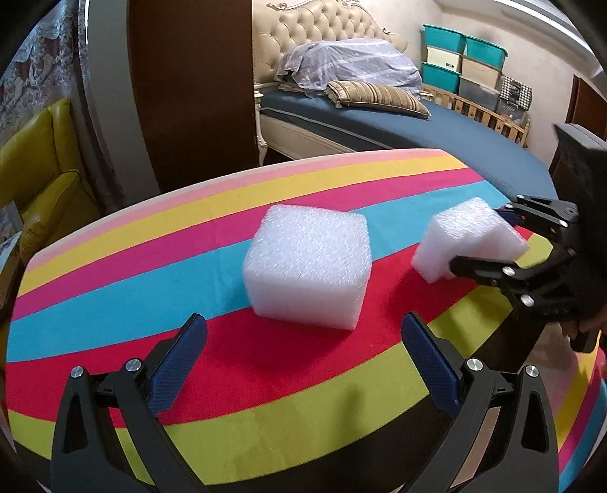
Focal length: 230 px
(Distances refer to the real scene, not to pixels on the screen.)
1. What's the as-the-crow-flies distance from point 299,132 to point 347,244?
134.8 cm
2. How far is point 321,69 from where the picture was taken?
112.6 cm
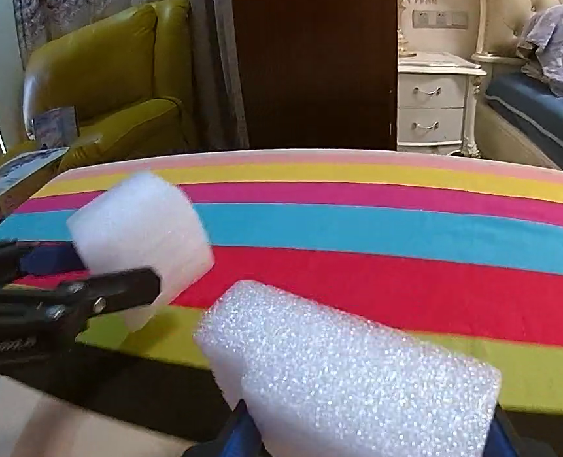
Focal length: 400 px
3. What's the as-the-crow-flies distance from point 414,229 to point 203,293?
15.6 cm
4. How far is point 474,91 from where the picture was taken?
140.1 cm
